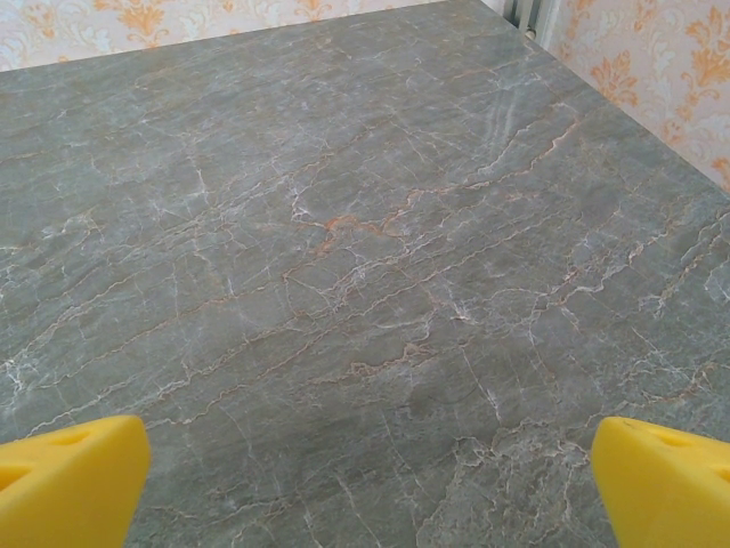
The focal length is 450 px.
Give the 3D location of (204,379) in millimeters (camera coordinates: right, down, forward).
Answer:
(-66, 44, 178)

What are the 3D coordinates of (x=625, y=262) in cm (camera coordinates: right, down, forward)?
(12.1, -0.4, 21.0)

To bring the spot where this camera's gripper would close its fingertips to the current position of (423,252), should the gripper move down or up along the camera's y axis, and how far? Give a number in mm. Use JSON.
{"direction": "up", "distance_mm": 44}

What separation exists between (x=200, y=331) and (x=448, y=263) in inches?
4.60

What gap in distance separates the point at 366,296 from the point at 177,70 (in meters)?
0.270

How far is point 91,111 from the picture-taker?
0.314m

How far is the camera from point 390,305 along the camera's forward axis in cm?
19.8

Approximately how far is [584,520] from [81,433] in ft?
0.477

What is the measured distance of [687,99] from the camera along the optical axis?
30.9 cm

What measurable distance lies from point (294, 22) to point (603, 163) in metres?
0.296

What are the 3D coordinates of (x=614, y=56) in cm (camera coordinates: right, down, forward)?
(20.0, -17.5, 36.1)

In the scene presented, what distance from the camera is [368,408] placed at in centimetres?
16.8

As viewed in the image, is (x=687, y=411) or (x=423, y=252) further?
(x=423, y=252)

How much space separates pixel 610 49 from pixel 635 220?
21.6 cm

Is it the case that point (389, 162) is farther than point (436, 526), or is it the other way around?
point (389, 162)

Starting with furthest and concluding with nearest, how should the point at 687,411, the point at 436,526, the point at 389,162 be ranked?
the point at 389,162, the point at 687,411, the point at 436,526

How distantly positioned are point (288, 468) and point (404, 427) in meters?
0.044

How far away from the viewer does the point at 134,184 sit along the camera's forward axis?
259 millimetres

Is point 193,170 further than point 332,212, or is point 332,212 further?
point 193,170

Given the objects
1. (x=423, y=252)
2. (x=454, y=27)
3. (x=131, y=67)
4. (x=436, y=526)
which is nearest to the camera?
(x=436, y=526)

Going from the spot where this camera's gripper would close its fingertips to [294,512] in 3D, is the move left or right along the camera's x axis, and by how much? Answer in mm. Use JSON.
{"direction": "left", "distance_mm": 25}

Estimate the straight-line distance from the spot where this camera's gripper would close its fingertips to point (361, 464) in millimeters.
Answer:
70

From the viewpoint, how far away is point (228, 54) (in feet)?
1.195

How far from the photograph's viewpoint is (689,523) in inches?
2.66

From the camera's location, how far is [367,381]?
0.575ft

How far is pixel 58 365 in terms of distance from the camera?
18.4 centimetres

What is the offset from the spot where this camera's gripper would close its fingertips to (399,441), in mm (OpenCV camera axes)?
(10, 26, 67)
